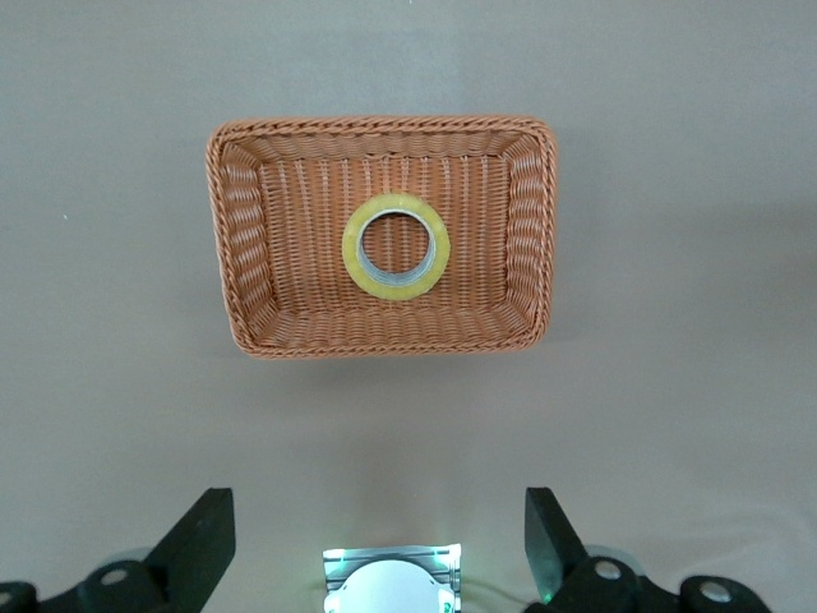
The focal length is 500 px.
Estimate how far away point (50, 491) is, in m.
0.635
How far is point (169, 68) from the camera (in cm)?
50.1
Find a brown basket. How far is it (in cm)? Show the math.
Position in the image: (290, 179)
Opposite edges: (217, 238), (553, 233)
Size in the image = √((553 − 217)² + (238 − 233)²) = 336 px
True size ≈ 34.0 cm
Distance = focal length × true size / size in the image = 500 × 34.0 / 336 = 50.6 cm
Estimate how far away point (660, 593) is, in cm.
10.4
